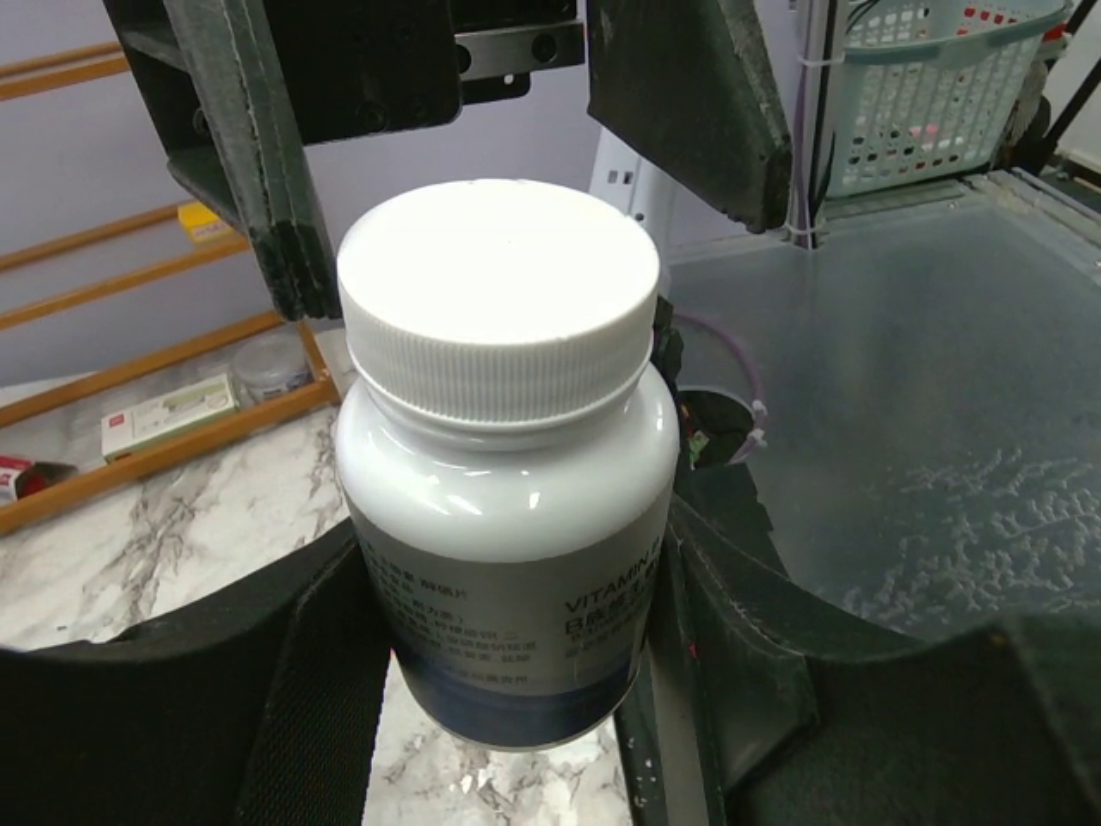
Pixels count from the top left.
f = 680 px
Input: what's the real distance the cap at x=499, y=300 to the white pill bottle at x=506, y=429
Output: approx. 0.014 metres
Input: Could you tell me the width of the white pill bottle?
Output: approx. 0.046 metres
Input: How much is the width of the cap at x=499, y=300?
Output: approx. 0.035 metres
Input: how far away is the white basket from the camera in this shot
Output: approx. 0.717 metres
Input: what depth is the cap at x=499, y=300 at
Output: approx. 0.073 metres
